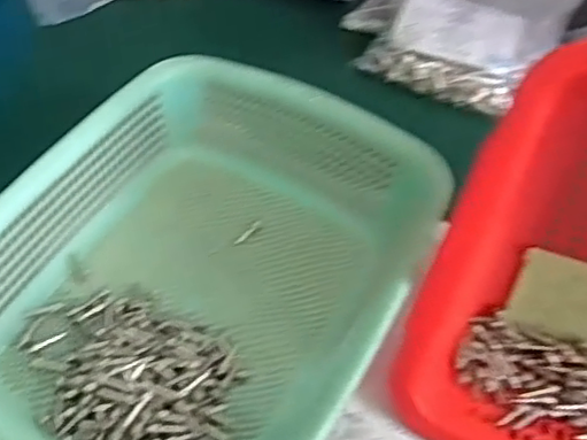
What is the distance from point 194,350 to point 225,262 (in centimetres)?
8.9

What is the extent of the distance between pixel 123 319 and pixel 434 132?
354mm

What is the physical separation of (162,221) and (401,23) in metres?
0.290

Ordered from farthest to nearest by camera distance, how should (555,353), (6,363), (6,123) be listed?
1. (6,123)
2. (555,353)
3. (6,363)

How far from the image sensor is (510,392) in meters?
0.454

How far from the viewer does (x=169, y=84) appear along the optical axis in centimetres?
49.1

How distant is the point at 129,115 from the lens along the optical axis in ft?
1.562

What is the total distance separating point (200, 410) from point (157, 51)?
457mm

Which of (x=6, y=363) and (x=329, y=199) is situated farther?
(x=329, y=199)

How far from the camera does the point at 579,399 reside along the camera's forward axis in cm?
45.5

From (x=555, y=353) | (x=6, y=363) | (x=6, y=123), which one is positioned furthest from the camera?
(x=6, y=123)

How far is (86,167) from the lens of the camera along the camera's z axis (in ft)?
1.491

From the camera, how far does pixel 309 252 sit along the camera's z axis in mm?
507

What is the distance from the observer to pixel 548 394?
455mm

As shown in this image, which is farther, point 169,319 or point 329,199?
point 329,199

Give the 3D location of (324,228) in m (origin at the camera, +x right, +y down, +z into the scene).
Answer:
(0.017, 0.005, 0.511)

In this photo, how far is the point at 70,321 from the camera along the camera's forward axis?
1.424ft

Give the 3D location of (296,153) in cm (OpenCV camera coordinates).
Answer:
(-0.1, -4.8, 51.2)

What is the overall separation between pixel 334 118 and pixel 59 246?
0.206 metres

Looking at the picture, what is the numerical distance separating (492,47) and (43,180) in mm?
404

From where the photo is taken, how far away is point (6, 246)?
409 mm

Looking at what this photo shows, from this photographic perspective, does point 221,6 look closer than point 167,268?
No

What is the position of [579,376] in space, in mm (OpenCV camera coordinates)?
(156, 87, 462)
